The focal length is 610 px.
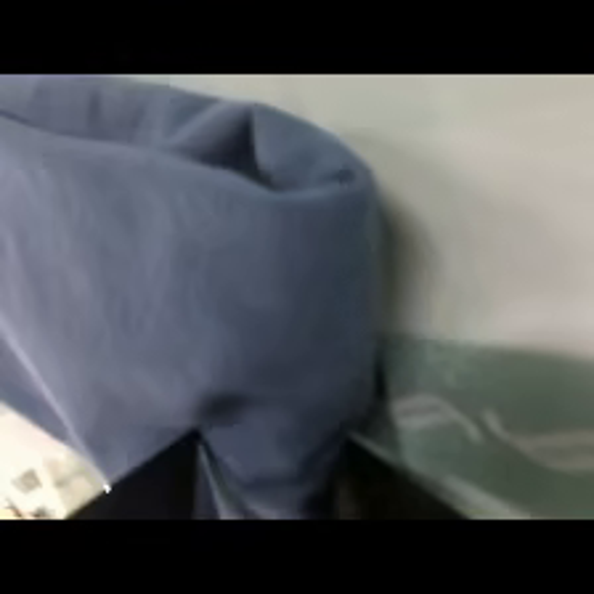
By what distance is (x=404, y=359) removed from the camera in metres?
0.14

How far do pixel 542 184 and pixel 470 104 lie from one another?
0.02 metres

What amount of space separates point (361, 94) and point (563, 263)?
4.8 cm

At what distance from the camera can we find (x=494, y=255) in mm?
110

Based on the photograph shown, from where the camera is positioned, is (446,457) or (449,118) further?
(446,457)

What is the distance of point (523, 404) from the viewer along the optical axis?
0.12 meters

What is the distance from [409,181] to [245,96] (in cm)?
4.9

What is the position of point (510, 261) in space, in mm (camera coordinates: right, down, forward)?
(45, -12, 108)

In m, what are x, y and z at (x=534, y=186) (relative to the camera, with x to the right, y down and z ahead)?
(0.045, -0.023, 0.099)

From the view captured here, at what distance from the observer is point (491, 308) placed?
116 millimetres

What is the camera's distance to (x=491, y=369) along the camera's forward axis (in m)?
0.12

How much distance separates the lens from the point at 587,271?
0.10 metres

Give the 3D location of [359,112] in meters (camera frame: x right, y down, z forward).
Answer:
(0.020, -0.042, 0.118)

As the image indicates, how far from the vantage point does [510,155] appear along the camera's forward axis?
10.0 cm

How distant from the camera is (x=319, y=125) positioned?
129 mm

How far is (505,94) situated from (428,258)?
3.5 cm

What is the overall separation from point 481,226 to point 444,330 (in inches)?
1.02

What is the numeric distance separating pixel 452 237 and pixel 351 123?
3.0 centimetres

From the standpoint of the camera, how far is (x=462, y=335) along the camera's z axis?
0.409ft
